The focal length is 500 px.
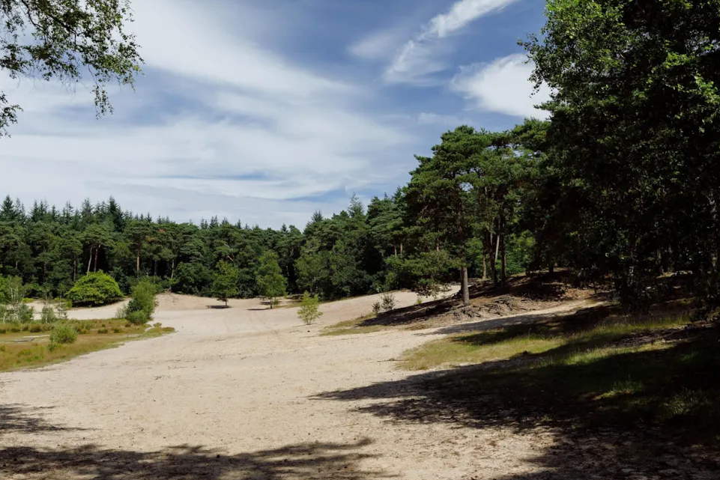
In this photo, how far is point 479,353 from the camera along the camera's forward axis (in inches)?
749

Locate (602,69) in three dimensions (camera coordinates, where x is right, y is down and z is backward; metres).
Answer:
(4.34, -3.05, -8.98)

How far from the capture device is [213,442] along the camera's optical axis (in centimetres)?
946

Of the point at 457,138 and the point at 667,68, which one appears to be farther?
the point at 457,138

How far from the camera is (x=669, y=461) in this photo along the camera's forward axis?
630 centimetres

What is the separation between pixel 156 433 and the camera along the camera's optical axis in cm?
1058

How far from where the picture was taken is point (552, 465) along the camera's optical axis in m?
6.63

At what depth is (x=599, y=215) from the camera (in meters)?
10.0

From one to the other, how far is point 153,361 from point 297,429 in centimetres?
2242

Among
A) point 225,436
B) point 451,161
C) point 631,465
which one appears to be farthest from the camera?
point 451,161

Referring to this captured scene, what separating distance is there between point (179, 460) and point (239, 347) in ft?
93.0

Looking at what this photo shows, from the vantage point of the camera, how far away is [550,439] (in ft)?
25.7

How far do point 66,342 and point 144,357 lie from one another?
1209 centimetres

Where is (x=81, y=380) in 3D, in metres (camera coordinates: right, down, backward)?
(-11.93, 6.03, -21.25)

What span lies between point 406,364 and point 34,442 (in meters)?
12.3

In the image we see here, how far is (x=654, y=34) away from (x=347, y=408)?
384 inches

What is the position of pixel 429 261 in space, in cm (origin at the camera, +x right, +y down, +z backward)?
(505, 158, -3621)

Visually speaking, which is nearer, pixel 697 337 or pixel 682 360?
pixel 682 360

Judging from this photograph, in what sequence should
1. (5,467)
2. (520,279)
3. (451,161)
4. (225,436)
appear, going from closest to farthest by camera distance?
(5,467) < (225,436) < (451,161) < (520,279)

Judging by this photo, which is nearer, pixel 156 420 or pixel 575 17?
pixel 575 17

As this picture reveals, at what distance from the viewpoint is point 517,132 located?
42.5 meters

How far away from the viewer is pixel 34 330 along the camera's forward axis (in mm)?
58662

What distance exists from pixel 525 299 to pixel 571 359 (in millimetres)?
23047
